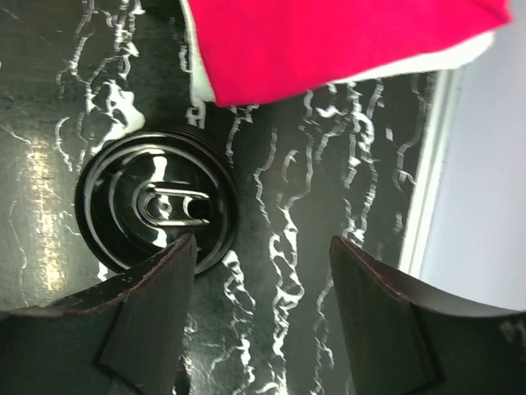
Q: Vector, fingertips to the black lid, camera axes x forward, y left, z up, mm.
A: (40, 63, 27)
